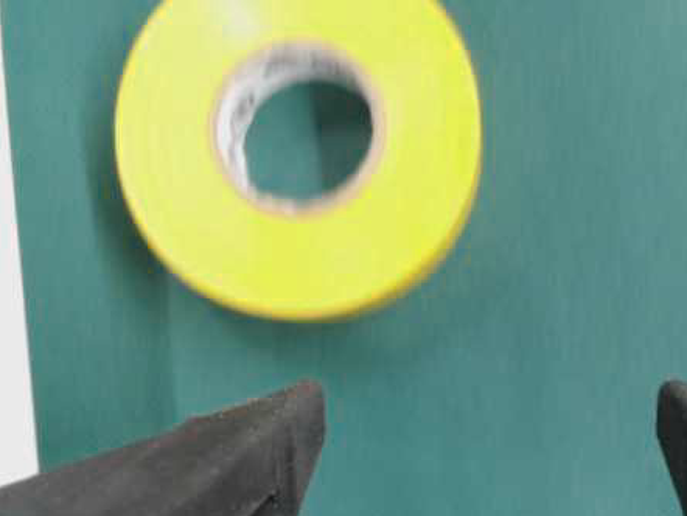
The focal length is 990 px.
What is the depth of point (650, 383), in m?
0.213
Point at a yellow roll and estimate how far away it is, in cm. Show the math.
Location: (334, 255)
Endpoints: (117, 160), (479, 160)
Span in pixels = 479 − 117 = 362 px
True span ≈ 7.2 cm
Distance from the camera = focal length × true span / span in pixels = 990 × 7.2 / 362 = 19.7 cm
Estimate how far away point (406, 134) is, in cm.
19.6
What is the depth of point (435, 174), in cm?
19.6
